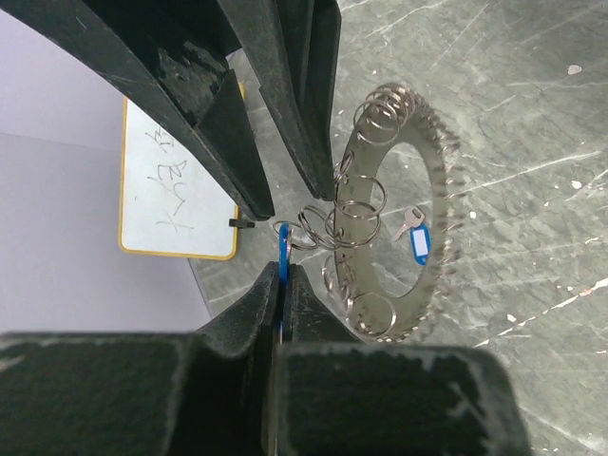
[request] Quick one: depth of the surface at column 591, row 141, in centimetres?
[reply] 33.3 cm
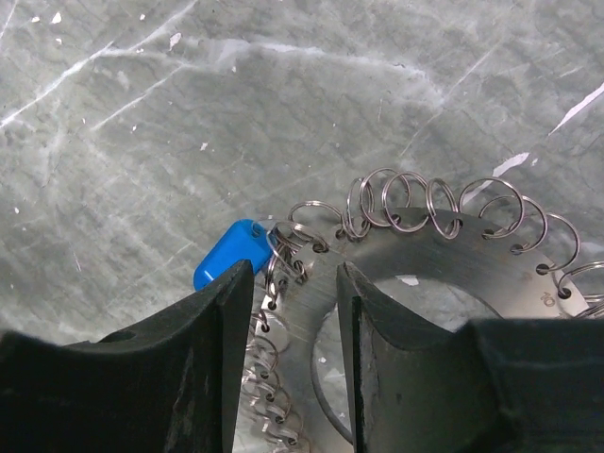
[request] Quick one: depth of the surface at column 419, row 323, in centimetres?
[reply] 8.3 cm
